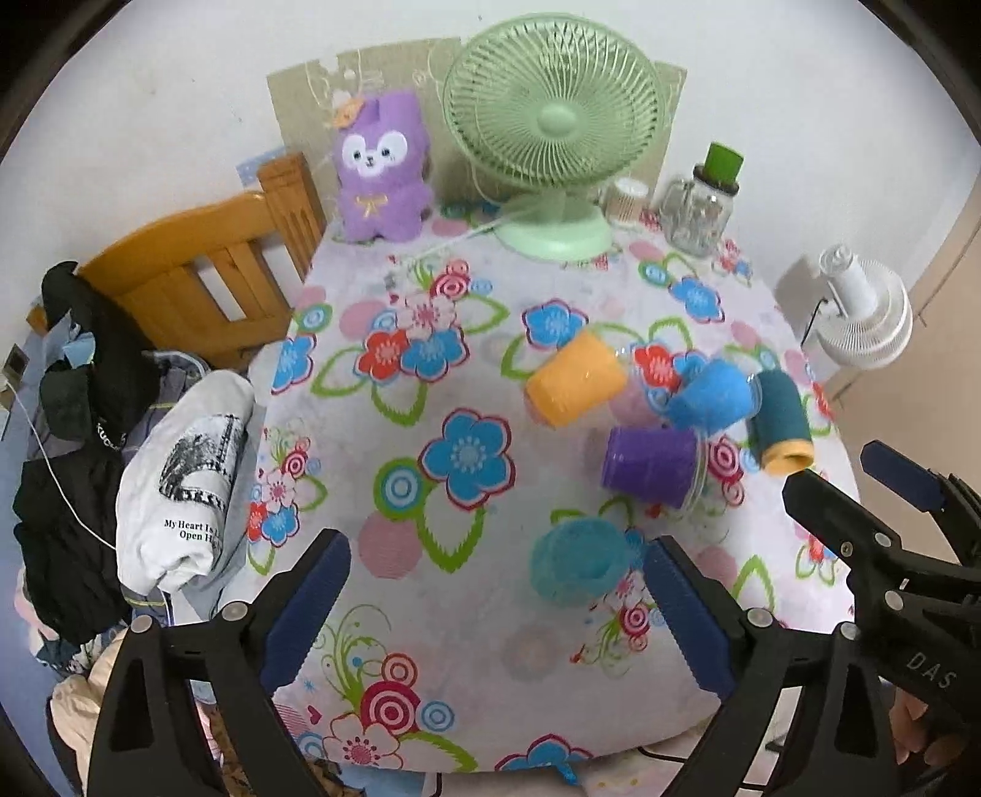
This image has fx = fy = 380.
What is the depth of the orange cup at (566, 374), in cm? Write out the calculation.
Physical span ≈ 6.0 cm
Edge pixels: (551, 357), (596, 407)
Span in pixels = √((596 - 551)² + (407 - 357)²) = 67 px
Distance = focal length · physical span / span in pixels = 380 · 6.0 / 67 = 34.0 cm
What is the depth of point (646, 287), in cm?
45.5
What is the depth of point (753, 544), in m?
0.301
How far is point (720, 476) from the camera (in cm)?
33.6
